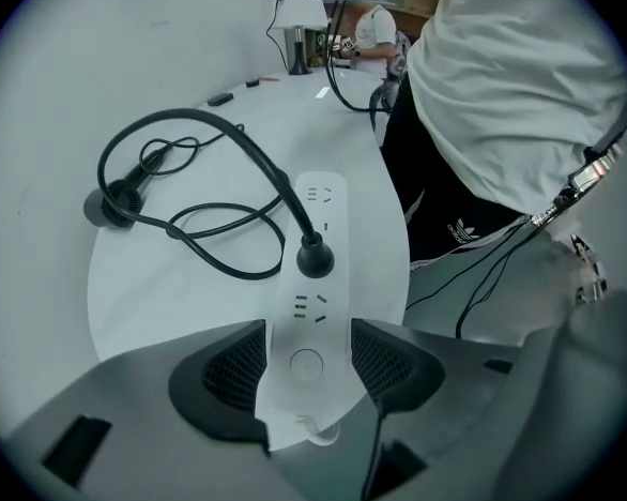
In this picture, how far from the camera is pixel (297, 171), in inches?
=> 9 inches.
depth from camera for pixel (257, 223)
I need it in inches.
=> 8 inches.
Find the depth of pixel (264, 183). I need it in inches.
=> 8 inches.
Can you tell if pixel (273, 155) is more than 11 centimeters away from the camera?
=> Yes.
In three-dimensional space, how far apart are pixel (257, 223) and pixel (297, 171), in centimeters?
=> 10 centimeters.
